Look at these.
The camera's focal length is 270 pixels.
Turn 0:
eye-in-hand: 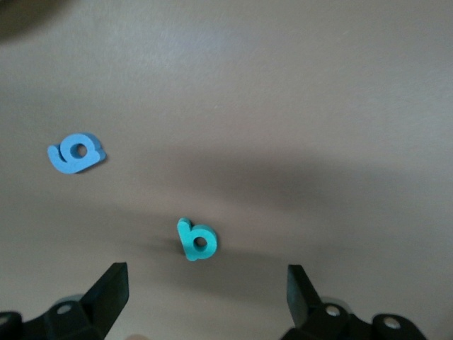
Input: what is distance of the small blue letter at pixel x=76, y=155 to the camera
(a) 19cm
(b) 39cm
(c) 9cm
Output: (a) 19cm
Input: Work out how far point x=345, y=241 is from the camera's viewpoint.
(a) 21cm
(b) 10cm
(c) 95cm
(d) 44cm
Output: (a) 21cm
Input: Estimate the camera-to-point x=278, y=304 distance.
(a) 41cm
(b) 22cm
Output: (b) 22cm
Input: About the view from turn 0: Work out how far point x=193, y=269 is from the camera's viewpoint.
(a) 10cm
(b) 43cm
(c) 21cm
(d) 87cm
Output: (c) 21cm
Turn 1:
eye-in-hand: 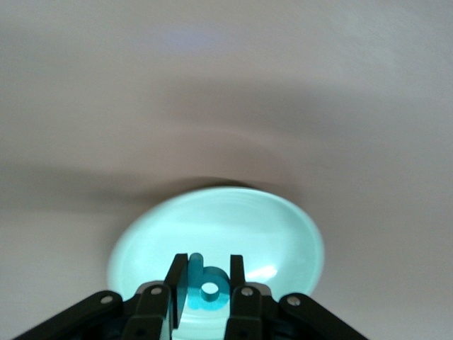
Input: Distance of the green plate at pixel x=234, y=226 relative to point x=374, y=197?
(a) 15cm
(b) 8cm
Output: (a) 15cm
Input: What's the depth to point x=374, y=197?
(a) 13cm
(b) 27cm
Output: (b) 27cm
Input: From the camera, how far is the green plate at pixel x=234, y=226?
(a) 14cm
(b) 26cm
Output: (b) 26cm
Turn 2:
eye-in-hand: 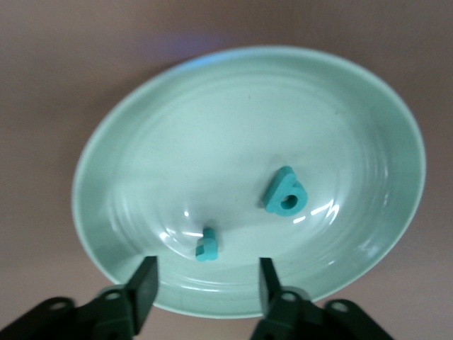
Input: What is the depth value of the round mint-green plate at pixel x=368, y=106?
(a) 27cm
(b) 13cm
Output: (b) 13cm
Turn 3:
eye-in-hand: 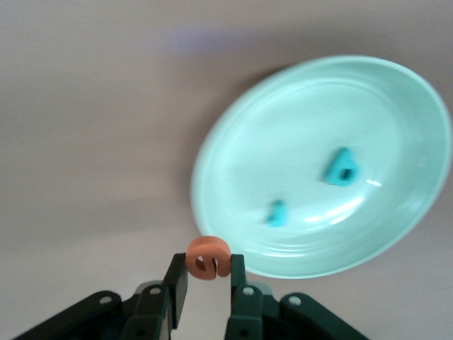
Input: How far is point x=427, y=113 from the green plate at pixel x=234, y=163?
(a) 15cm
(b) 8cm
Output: (a) 15cm
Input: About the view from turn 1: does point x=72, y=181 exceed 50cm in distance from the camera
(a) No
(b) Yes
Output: (a) No
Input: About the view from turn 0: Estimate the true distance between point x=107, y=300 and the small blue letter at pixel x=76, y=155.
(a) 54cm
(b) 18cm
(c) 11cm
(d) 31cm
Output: (c) 11cm
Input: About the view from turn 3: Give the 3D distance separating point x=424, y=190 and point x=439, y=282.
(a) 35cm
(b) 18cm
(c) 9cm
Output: (b) 18cm
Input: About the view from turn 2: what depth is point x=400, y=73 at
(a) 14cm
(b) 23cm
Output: (a) 14cm
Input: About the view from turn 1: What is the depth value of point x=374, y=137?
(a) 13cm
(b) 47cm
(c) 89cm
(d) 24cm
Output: (d) 24cm
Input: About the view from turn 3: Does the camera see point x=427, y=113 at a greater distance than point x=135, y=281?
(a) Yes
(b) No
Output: (b) No
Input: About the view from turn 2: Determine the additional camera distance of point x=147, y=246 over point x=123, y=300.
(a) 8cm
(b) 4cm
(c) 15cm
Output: (a) 8cm
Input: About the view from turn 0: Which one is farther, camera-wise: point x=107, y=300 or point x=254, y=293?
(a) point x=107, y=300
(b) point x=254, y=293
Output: (b) point x=254, y=293
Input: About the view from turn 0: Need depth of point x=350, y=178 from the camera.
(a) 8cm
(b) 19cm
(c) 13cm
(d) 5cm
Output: (b) 19cm
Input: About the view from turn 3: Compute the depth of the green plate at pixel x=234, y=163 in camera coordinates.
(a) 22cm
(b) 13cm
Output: (a) 22cm
